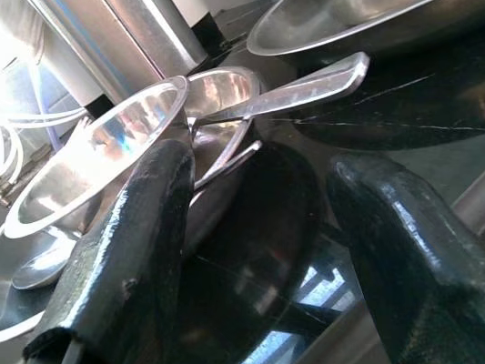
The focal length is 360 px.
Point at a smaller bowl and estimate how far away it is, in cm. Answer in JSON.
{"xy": [57, 199], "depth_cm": 21.8}
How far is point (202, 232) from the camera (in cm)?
14.7
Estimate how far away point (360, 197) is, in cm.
7.6
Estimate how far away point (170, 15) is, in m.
0.350
